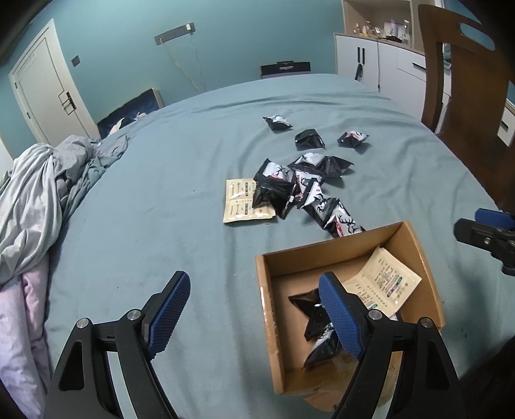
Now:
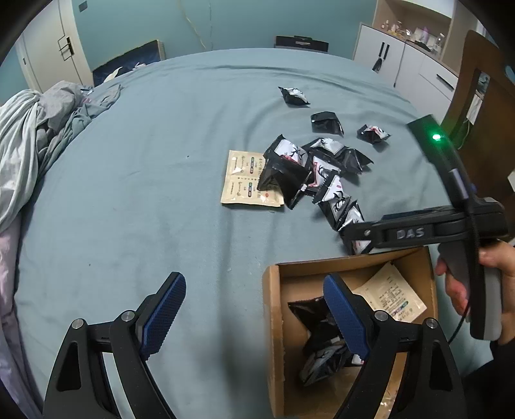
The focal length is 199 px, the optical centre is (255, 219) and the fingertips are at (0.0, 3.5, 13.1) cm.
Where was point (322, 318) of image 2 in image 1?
[317, 302]
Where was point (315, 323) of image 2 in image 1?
[311, 307]
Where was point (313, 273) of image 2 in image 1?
[308, 268]
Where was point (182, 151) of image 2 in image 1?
[189, 186]
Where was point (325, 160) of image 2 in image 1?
[306, 171]
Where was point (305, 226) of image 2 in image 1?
[298, 230]
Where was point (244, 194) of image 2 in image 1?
[241, 213]
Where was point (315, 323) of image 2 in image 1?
[312, 308]
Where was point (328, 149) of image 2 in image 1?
[309, 162]
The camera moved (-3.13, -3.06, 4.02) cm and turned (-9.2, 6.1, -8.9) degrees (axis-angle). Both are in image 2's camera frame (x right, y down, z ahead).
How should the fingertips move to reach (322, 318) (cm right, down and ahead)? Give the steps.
Match in image 1: (317, 302)
Lens distortion: noticeable, but triangulation still works here
Without the rotation = (317, 302) rotated by (9.2, -6.1, 8.9) degrees = (282, 271)
Parallax in y = 271 - 318 = -47 px
Pixels from centre = 271 - 219 = 52 px
Depth = (focal length * move down - pixels from centre * move ahead) / parallax = (199 * (-3.06) - 52 * 4.02) / (-47) = (-608.94 - 209.04) / (-47) = -817.98 / (-47) = 17.4 cm
Right of the camera ~ 6.8 cm
Down from the camera ~ 9.8 cm
Offset = (right, down, depth) - fingertips = (6.8, 9.8, 17.4) - (0.0, 3.5, 13.1) = (6.8, 6.3, 4.3) cm
Would the fingertips close on that exact spot? no
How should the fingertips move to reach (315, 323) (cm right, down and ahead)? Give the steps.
Match in image 1: (311, 307)
Lens distortion: noticeable, but triangulation still works here
Without the rotation = (311, 307) rotated by (9.2, -6.1, 8.9) degrees = (276, 275)
Parallax in y = 275 - 323 = -48 px
Pixels from centre = 275 - 219 = 56 px
Depth = (focal length * move down - pixels from centre * move ahead) / parallax = (199 * (-3.06) - 56 * 4.02) / (-48) = (-608.94 - 225.12) / (-48) = -834.06 / (-48) = 17.4 cm
Right of the camera ~ 6.0 cm
Down from the camera ~ 10.4 cm
Offset = (right, down, depth) - fingertips = (6.0, 10.4, 17.4) - (0.0, 3.5, 13.1) = (6.0, 6.9, 4.3) cm
Would the fingertips close on that exact spot? no
